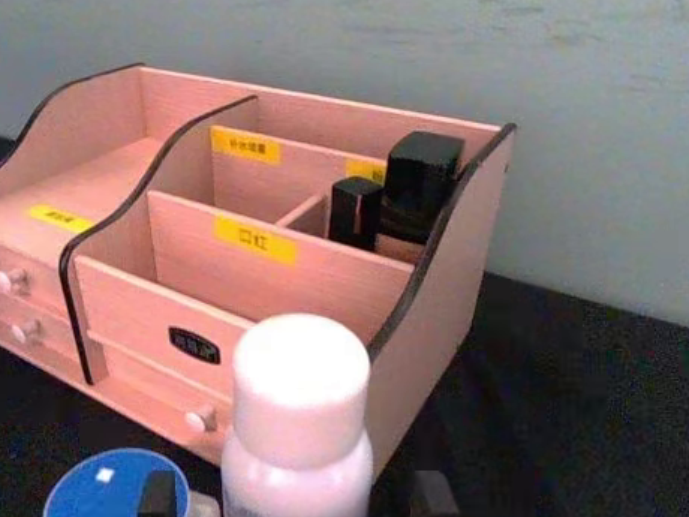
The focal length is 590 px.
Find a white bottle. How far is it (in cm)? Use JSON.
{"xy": [295, 460], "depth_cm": 14.5}
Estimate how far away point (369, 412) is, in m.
0.240
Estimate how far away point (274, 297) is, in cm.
30.9
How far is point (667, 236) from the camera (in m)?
0.384
